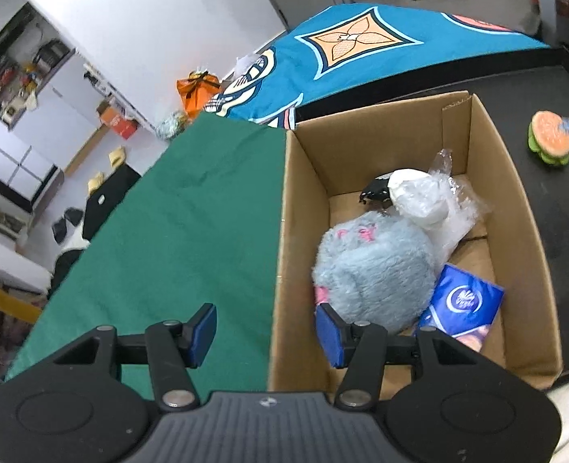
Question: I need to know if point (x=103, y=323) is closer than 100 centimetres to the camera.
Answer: Yes.

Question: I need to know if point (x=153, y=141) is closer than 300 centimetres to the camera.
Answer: Yes.

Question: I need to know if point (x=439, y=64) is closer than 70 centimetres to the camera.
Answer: Yes.

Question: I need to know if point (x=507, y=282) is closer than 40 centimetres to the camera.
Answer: Yes.

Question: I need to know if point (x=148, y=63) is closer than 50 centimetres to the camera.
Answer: No.

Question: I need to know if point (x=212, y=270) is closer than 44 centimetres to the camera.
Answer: Yes.

